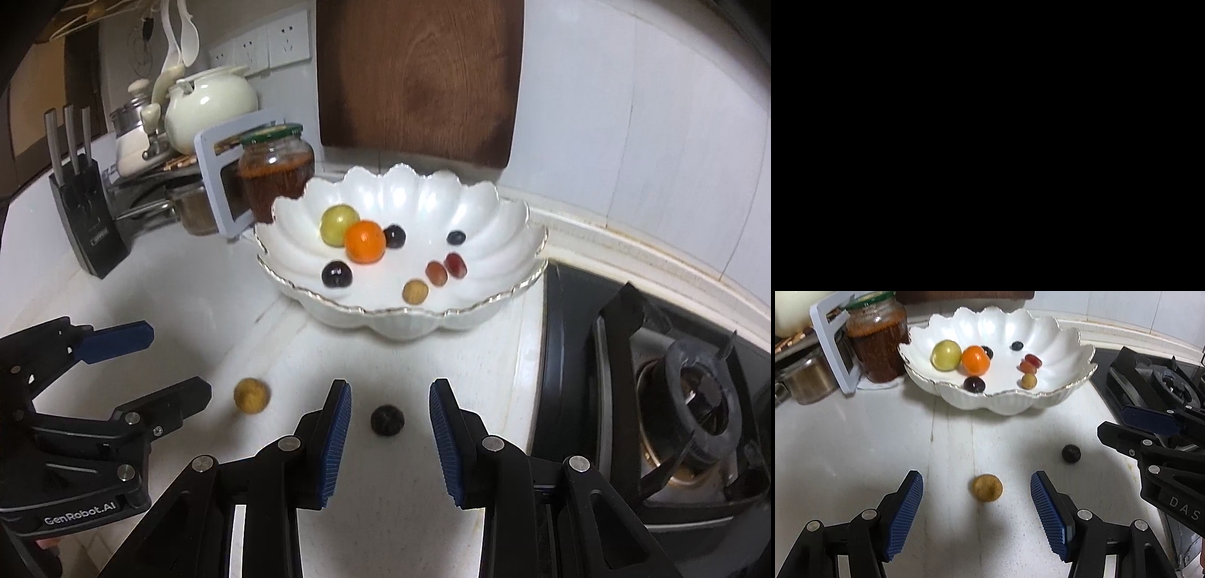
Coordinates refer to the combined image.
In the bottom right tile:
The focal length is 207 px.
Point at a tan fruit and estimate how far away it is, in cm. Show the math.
Location: (986, 487)
Edge pixels: (970, 490), (1003, 486)
Size in pixels = sqrt((1003 - 970)**2 + (490 - 486)**2) = 33 px
Physical size ~ 3.0 cm
Depth = focal length * physical size / size in pixels = 207 * 3.0 / 33 = 18.8 cm
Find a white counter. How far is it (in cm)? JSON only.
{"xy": [811, 455], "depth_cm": 22.6}
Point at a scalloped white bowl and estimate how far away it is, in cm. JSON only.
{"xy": [1063, 394], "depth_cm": 20.4}
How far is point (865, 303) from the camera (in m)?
0.223
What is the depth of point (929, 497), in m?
0.193
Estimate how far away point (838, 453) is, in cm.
23.0
